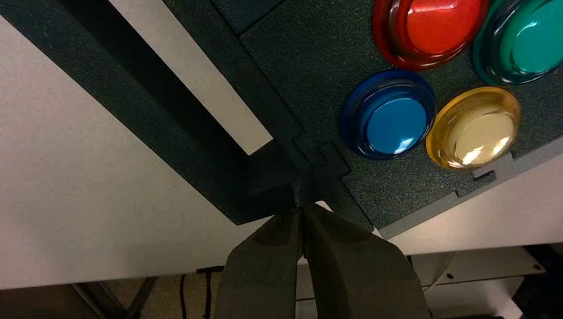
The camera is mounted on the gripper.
Could you estimate how far the spot at pixel (411, 289) is from the camera? Report lengths in cm. Just the number.
7
How much is the distance from the spot at pixel (411, 289) to the spot at pixel (52, 86)? Report lengths in cm. Just the number.
22
In this photo, does the spot at pixel (191, 50) lie less than 25 centimeters from the point the shot was taken from? Return a boolean.
true
For this image, determine the depth of the spot at pixel (52, 86). Report lengths in cm. Just the number.
17
Say which is more distant from the camera: the spot at pixel (204, 254) or the spot at pixel (332, 46).
spot at pixel (204, 254)
What's the camera depth reading for the spot at pixel (17, 244)? Report lengths in cm. Just the number.
24
Depth of the spot at pixel (126, 235) from the viewer? Report lengths in cm. Just the number.
24
For the log: distance between the spot at pixel (191, 50) and the spot at pixel (204, 254)? Report lengths in cm. Just the number.
18
